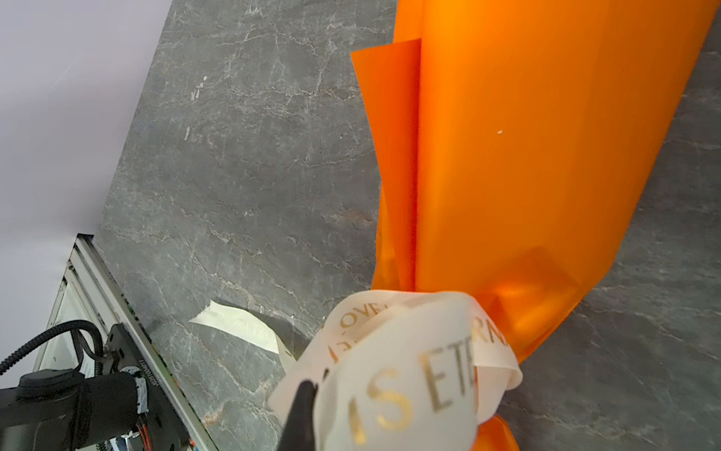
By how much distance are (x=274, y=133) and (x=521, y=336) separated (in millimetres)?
270

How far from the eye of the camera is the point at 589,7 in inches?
5.44

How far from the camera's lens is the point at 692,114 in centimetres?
20.1

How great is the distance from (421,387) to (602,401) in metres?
0.184

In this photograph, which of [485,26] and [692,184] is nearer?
[485,26]

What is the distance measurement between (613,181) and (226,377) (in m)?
0.341

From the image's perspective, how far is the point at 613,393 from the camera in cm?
21.0

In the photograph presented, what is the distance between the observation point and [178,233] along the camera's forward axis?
1.414ft

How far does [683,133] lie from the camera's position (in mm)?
202

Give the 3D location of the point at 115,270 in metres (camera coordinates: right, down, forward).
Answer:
(-0.358, 0.061, 0.509)

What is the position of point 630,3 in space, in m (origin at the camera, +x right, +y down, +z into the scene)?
(0.097, -0.077, 0.141)

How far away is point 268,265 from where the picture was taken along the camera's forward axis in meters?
0.344

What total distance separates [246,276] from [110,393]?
0.631 feet

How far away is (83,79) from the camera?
48.5 centimetres

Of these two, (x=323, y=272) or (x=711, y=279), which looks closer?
(x=711, y=279)

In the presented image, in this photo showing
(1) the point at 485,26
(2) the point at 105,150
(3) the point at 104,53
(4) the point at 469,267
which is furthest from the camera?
(2) the point at 105,150

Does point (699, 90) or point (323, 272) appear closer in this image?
point (699, 90)

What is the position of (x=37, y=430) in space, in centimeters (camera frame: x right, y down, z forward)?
(-27.8, 16.4, 30.3)

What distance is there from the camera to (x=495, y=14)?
0.458ft

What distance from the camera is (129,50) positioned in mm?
510

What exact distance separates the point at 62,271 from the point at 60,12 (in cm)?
39.3

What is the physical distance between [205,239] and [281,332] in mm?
146

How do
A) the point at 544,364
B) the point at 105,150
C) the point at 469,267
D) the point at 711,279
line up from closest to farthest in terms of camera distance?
the point at 469,267
the point at 711,279
the point at 544,364
the point at 105,150
